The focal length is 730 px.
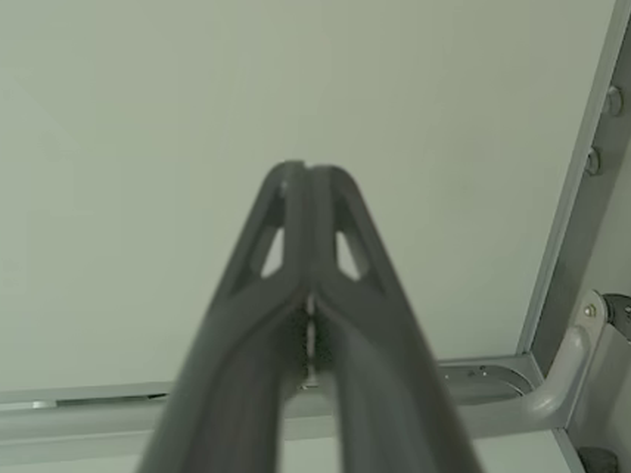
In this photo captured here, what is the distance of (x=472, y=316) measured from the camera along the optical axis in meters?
1.015

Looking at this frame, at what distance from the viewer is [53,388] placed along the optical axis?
3.231 feet

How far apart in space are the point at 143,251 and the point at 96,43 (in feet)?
0.882

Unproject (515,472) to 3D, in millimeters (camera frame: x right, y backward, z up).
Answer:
(233, -912, -273)

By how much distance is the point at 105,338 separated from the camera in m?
0.937

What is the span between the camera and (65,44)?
0.683 meters

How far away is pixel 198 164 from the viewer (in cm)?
79.6

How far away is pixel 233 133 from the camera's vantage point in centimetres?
77.8

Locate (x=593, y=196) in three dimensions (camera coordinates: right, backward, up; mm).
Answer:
(365, -973, 54)

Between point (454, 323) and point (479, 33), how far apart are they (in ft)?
1.413

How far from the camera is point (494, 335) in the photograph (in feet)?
3.426

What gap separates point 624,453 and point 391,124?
515 mm

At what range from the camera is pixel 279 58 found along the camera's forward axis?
28.59 inches

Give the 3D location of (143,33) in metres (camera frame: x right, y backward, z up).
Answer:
(-0.169, -0.687, 0.199)

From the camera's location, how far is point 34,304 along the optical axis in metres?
0.885

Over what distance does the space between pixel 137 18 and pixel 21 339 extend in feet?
1.514
